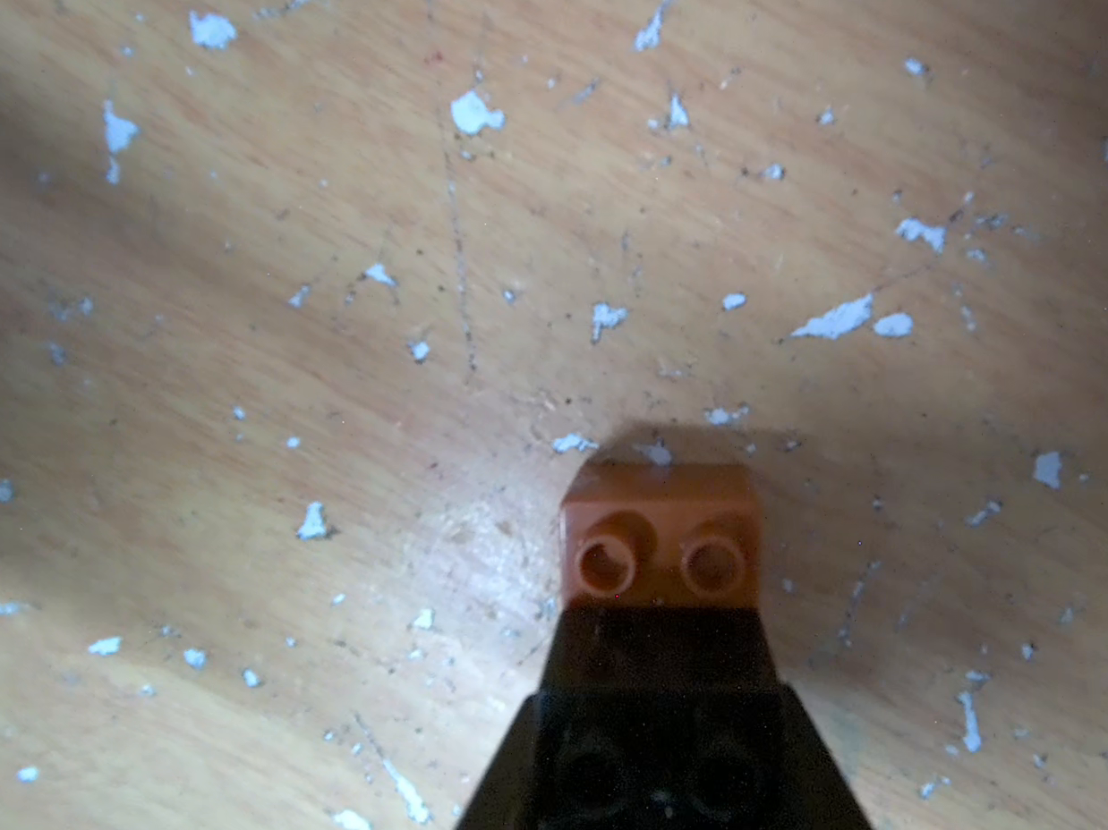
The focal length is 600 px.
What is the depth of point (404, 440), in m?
0.115
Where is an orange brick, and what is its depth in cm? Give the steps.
Pixel: (657, 520)
Edges: (562, 535), (762, 538)
Apparent span = sqrt((762 - 562)^2 + (538 - 535)^2) = 200 px
Physical span: about 3.1 cm
Distance = focal length * physical span / apparent span = 600 * 3.1 / 200 = 9.3 cm
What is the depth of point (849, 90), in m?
0.102
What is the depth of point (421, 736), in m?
0.122
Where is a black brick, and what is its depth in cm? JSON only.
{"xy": [657, 778], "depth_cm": 7.4}
